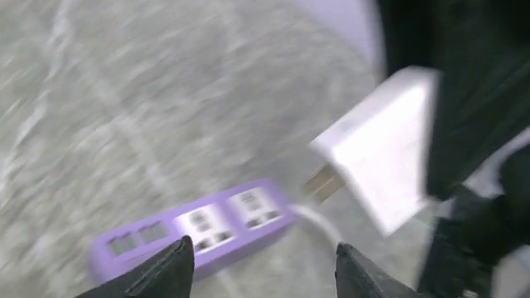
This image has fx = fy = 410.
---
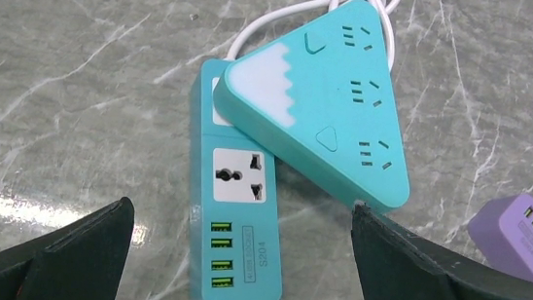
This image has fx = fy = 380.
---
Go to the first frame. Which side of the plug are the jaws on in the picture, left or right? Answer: left
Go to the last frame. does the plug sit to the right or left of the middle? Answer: right
